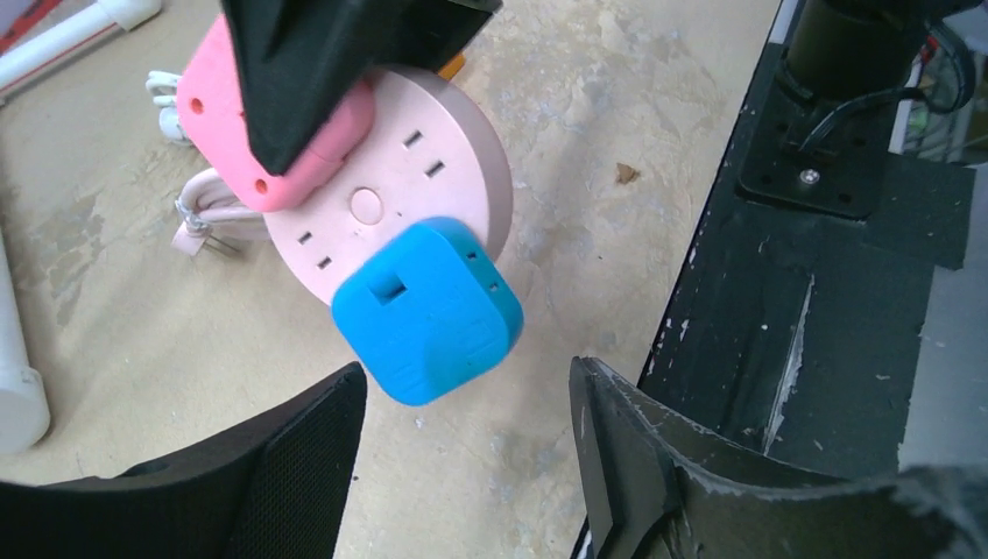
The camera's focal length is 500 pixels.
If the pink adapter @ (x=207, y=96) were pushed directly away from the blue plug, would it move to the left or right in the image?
left
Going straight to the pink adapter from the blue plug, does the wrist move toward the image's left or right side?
left
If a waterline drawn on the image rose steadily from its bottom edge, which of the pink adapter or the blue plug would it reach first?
the blue plug
